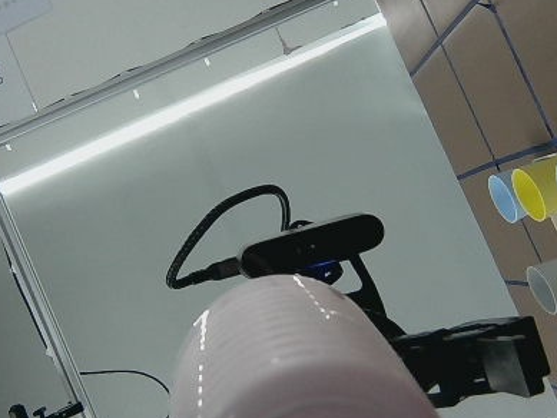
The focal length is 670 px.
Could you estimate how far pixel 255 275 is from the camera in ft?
1.316

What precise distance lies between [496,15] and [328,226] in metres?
0.679

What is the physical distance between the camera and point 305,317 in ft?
0.535

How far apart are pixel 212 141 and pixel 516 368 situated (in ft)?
7.235

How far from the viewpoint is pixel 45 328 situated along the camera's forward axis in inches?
53.44

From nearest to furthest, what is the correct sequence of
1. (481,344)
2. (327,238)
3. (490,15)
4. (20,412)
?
(481,344) < (327,238) < (490,15) < (20,412)

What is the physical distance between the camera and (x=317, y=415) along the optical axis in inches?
5.07

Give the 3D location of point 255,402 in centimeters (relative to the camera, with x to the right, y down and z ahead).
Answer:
(-0.4, 3.8, 12.9)

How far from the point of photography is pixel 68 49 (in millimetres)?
2524

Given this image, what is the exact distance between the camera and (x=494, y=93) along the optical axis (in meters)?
1.068

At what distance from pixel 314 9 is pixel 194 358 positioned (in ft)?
4.360

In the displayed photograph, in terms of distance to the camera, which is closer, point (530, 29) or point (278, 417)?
point (278, 417)

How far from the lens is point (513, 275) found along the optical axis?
134.9 cm

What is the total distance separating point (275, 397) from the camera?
0.129m

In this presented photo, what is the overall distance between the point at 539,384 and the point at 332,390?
0.203 meters

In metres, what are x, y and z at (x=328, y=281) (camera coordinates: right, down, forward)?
(0.030, 0.044, 0.401)

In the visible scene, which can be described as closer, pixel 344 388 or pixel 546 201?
pixel 344 388

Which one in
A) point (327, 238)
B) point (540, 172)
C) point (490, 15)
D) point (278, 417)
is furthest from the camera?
point (490, 15)

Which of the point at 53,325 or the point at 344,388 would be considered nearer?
the point at 344,388

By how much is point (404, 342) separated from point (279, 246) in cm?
9.9

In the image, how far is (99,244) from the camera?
243.0 centimetres

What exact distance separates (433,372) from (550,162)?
24.20 inches

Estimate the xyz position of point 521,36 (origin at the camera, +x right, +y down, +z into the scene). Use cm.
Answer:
(32.8, -23.2, 90.9)
